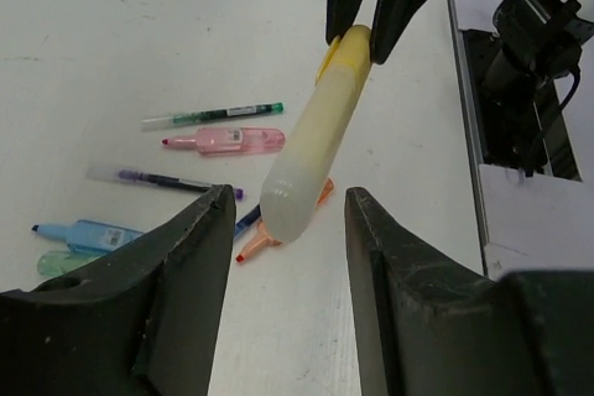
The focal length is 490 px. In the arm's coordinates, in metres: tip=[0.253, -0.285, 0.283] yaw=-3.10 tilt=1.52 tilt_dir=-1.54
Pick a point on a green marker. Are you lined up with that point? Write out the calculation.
Green marker: at (170, 120)
Spot straight below the gripper: (287, 197)
Gap right in the picture ≈ -0.095 m
Gap up in the picture ≈ 0.226 m
Picture right, in the arm's axes = (cos(yaw), sin(yaw)) = (cos(-3.10), sin(-3.10)) = (-0.999, -0.042)
Picture up, in the arm's axes = (-sin(yaw), cos(yaw)) = (0.042, -0.999)
Move = gap right · picture right + gap up · picture up = -0.095 · (-0.999, -0.042) + 0.226 · (0.042, -0.999) = (0.104, -0.222) m
New position = tip + move = (0.253, -0.285) + (0.104, -0.222) = (0.357, -0.507) m
Distance to move = √(0.104² + (-0.222)²) = 0.245 m
Lined up (within 0.02 m)? 0.245 ≥ 0.02, so no
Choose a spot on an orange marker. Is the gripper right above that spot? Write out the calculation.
Orange marker: at (255, 240)
Spot straight below the gripper: (287, 197)
Gap right in the picture ≈ -0.003 m
Gap up in the picture ≈ 0.106 m (as if seen from straight overhead; perspective puts the point's pixel below the landing spot)
Picture right, in the arm's axes = (cos(yaw), sin(yaw)) = (cos(-3.10), sin(-3.10)) = (-0.999, -0.042)
Picture up, in the arm's axes = (-sin(yaw), cos(yaw)) = (0.042, -0.999)
Move = gap right · picture right + gap up · picture up = -0.003 · (-0.999, -0.042) + 0.106 · (0.042, -0.999) = (0.007, -0.106) m
New position = tip + move = (0.253, -0.285) + (0.007, -0.106) = (0.260, -0.391) m
Distance to move = √(0.007² + (-0.106)²) = 0.106 m
Lined up (within 0.02 m)? 0.106 ≥ 0.02, so no
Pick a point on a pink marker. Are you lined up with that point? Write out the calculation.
Pink marker: at (210, 141)
Spot straight below the gripper: (287, 197)
Gap right in the picture ≈ -0.052 m
Gap up in the picture ≈ 0.201 m
Picture right, in the arm's axes = (cos(yaw), sin(yaw)) = (cos(-3.10), sin(-3.10)) = (-0.999, -0.042)
Picture up, in the arm's axes = (-sin(yaw), cos(yaw)) = (0.042, -0.999)
Move = gap right · picture right + gap up · picture up = -0.052 · (-0.999, -0.042) + 0.201 · (0.042, -0.999) = (0.060, -0.199) m
New position = tip + move = (0.253, -0.285) + (0.060, -0.199) = (0.313, -0.484) m
Distance to move = √(0.060² + (-0.199)²) = 0.208 m
Lined up (within 0.02 m)? 0.208 ≥ 0.02, so no
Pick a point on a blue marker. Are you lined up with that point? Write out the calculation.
Blue marker: at (84, 236)
Spot straight below the gripper: (287, 197)
Gap right in the picture ≈ -0.141 m
Gap up in the picture ≈ 0.096 m (as if seen from straight overhead; perspective puts the point's pixel below the landing spot)
Picture right, in the arm's axes = (cos(yaw), sin(yaw)) = (cos(-3.10), sin(-3.10)) = (-0.999, -0.042)
Picture up, in the arm's axes = (-sin(yaw), cos(yaw)) = (0.042, -0.999)
Move = gap right · picture right + gap up · picture up = -0.141 · (-0.999, -0.042) + 0.096 · (0.042, -0.999) = (0.145, -0.090) m
New position = tip + move = (0.253, -0.285) + (0.145, -0.090) = (0.398, -0.375) m
Distance to move = √(0.145² + (-0.090)²) = 0.171 m
Lined up (within 0.02 m)? 0.171 ≥ 0.02, so no
